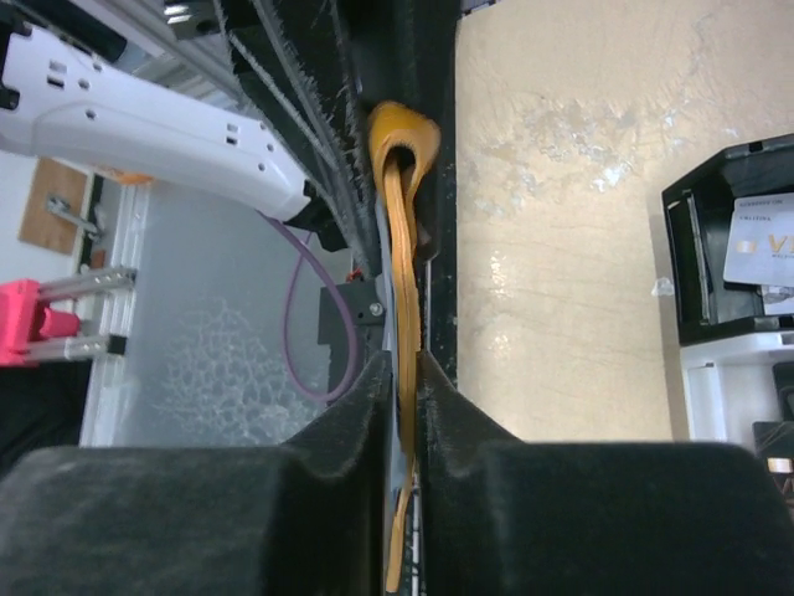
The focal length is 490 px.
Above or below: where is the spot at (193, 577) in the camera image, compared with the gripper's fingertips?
Below
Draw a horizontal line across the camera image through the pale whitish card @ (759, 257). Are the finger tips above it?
No
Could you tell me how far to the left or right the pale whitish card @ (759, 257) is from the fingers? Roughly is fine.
Right by 0.25 m
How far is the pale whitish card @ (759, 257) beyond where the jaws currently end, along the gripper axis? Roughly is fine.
0.16 m
